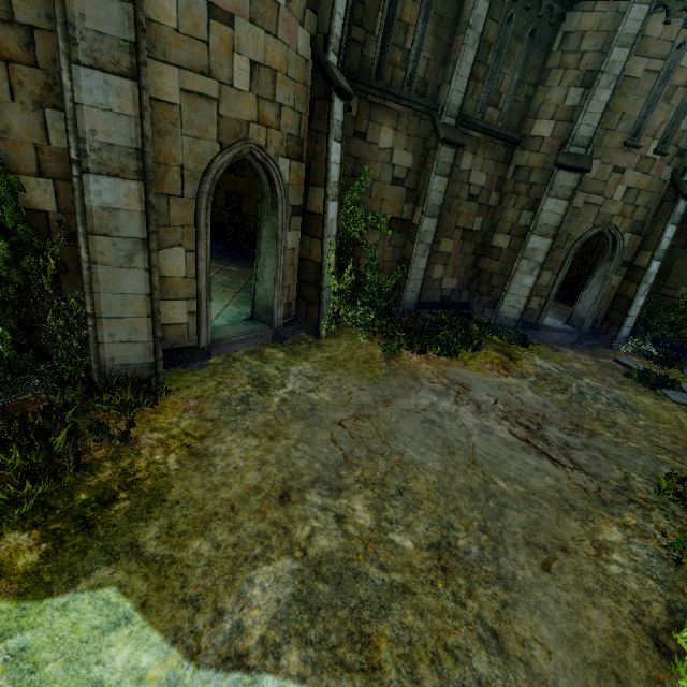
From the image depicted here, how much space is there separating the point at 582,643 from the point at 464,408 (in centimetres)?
398

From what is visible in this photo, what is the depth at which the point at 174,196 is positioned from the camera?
559 centimetres

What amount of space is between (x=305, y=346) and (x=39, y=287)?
4950mm

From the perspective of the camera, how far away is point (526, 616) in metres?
3.60

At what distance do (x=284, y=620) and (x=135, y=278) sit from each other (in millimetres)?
4840

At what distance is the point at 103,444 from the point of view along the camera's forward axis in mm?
4578

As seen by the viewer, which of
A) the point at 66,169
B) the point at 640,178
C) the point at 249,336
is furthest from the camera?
the point at 640,178

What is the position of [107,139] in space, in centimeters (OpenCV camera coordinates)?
(-307, -266, 447)

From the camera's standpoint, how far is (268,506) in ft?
14.0

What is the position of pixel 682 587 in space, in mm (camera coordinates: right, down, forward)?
(3940, 2841, 3996)

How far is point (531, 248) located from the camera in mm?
11352

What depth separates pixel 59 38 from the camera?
3953mm

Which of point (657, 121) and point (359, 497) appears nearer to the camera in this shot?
point (359, 497)

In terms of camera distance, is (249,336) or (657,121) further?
(657,121)

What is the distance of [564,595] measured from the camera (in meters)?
3.88

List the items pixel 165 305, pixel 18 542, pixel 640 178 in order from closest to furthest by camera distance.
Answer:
1. pixel 18 542
2. pixel 165 305
3. pixel 640 178

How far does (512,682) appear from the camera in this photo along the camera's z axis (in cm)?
306

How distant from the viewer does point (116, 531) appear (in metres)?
3.65

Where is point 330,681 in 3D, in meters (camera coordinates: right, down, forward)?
(-0.11, 2.78, 2.82)

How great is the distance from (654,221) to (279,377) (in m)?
13.5

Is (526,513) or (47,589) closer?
(47,589)

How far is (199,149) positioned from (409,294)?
7434 millimetres

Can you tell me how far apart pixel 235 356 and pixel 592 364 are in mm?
11294
